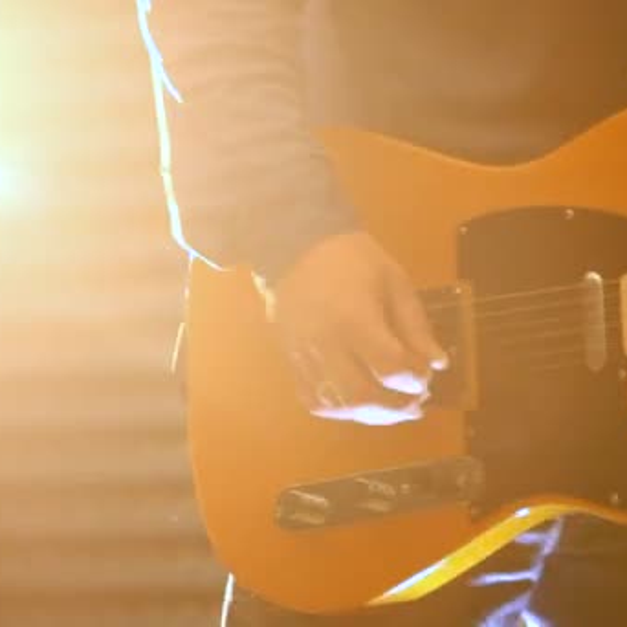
Q1. What distance is point column 327, row 457 from the camera at?
1. 392 centimeters
2. 280 centimeters
3. 142 centimeters
4. 199 centimeters
A1. 3

Q2. Please give distance of the black pickguard at column 565, row 395 from the electric guitar at column 523, row 358.
1. 4 centimeters
2. 1 centimeter
3. 2 centimeters
A2. 1

Q3. What's the camera depth reading for the black pickguard?
1. 90 centimeters
2. 138 centimeters
A3. 2

Q4. Tell me how far into the scene point column 492, row 123 sits, measured from the camera.
1. 143 centimeters
2. 241 centimeters
3. 85 centimeters
A4. 1

